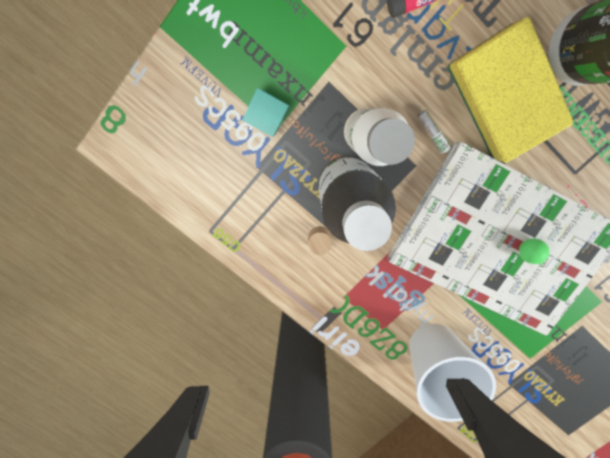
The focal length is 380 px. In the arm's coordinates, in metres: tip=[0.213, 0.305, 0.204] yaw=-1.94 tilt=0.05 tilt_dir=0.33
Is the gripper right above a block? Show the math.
Block: pixel (266, 113)
Where the gripper would land: (315, 208)
Error right in the image ≈ -0.044 m
Error up in the image ≈ 0.094 m
Image right, in the arm's axes = (cos(yaw), sin(yaw)) = (cos(-1.94), sin(-1.94)) = (-0.361, -0.933)
Image up, in the arm's axes = (-sin(yaw), cos(yaw)) = (0.933, -0.361)
Move = error right × image right + error up × image up = -0.044 × (-0.361, -0.933) + 0.094 × (0.933, -0.361) = (0.104, 0.007) m
Target = tip + move = (0.213, 0.305) + (0.104, 0.007) = (0.317, 0.312) m
Distance to move = √(0.104² + 0.007²) = 0.104 m
Lined up (within 0.02 m)? 0.104 ≥ 0.02, so no
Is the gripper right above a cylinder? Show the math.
Cylinder: pixel (319, 240)
Where the gripper would land: (315, 208)
Error right in the image ≈ 0.003 m
Error up in the image ≈ -0.028 m
Image right, in the arm's axes = (cos(yaw), sin(yaw)) = (cos(-1.94), sin(-1.94)) = (-0.361, -0.933)
Image up, in the arm's axes = (-sin(yaw), cos(yaw)) = (0.933, -0.361)
Move = error right × image right + error up × image up = 0.003 × (-0.361, -0.933) + (-0.028) × (0.933, -0.361) = (-0.027, 0.007) m
Target = tip + move = (0.213, 0.305) + (-0.027, 0.007) = (0.186, 0.312) m
Distance to move = √((-0.027)² + 0.007²) = 0.028 m
Lined up (within 0.02 m)? 0.028 ≥ 0.02, so no
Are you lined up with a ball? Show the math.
Ball: pixel (534, 251)
Where the gripper would land: (315, 208)
Error right in the image ≈ 0.208 m
Error up in the image ≈ -0.035 m
Image right, in the arm's axes = (cos(yaw), sin(yaw)) = (cos(-1.94), sin(-1.94)) = (-0.361, -0.933)
Image up, in the arm's axes = (-sin(yaw), cos(yaw)) = (0.933, -0.361)
Move = error right × image right + error up × image up = 0.208 × (-0.361, -0.933) + (-0.035) × (0.933, -0.361) = (-0.108, -0.181) m
Target = tip + move = (0.213, 0.305) + (-0.108, -0.181) = (0.105, 0.124) m
Distance to move = √((-0.108)² + (-0.181)²) = 0.211 m
Lined up (within 0.02 m)? 0.211 ≥ 0.02, so no
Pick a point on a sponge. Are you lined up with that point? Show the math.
Sponge: pixel (511, 91)
Where the gripper would land: (315, 208)
Error right in the image ≈ 0.170 m
Error up in the image ≈ 0.110 m
Image right, in the arm's axes = (cos(yaw), sin(yaw)) = (cos(-1.94), sin(-1.94)) = (-0.361, -0.933)
Image up, in the arm's axes = (-sin(yaw), cos(yaw)) = (0.933, -0.361)
Move = error right × image right + error up × image up = 0.170 × (-0.361, -0.933) + 0.110 × (0.933, -0.361) = (0.041, -0.198) m
Target = tip + move = (0.213, 0.305) + (0.041, -0.198) = (0.254, 0.107) m
Distance to move = √(0.041² + (-0.198)²) = 0.202 m
Lined up (within 0.02 m)? 0.202 ≥ 0.02, so no
